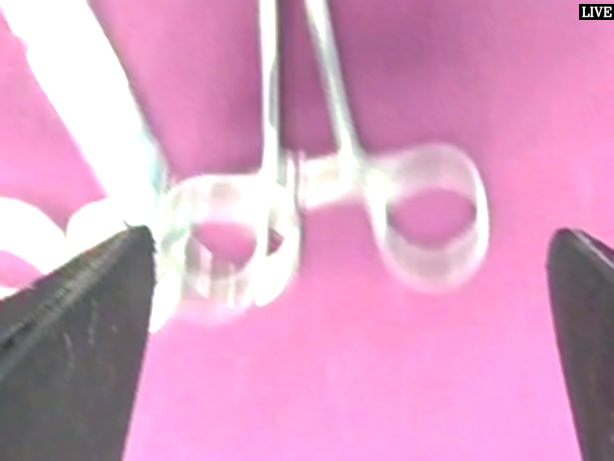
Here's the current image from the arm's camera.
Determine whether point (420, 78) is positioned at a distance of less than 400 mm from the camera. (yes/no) Yes
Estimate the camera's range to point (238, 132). 178 mm
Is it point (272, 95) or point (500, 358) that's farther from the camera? Point (500, 358)
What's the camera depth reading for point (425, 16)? 162 mm
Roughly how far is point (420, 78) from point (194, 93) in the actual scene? 46 mm
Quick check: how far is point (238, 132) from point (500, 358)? 88 mm
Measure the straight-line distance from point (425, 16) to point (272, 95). 35 mm
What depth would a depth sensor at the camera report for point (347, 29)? 163 mm
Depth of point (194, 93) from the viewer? 173 mm
